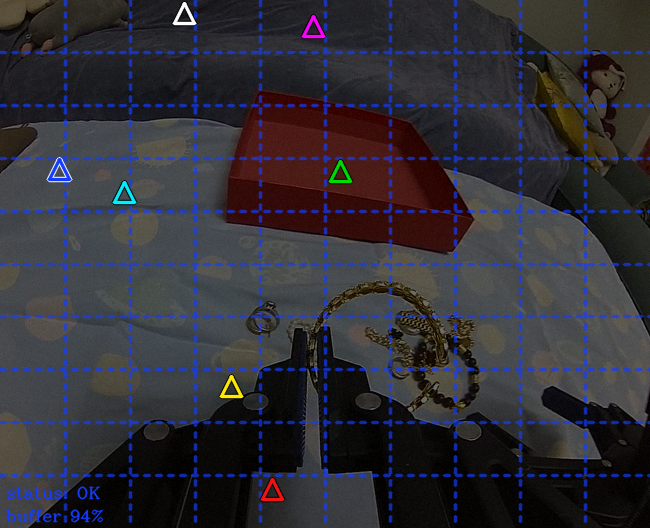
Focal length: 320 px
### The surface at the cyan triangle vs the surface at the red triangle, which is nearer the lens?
the surface at the red triangle

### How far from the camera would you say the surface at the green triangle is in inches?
roughly 15.3 in

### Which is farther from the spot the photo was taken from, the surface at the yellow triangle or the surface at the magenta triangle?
the surface at the magenta triangle

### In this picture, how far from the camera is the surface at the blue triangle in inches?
roughly 10.2 in

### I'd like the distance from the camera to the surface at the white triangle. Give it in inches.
roughly 32.5 in

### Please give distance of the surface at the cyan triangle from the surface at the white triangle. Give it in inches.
roughly 42.1 in

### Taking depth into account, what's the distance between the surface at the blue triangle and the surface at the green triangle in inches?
roughly 13.7 in

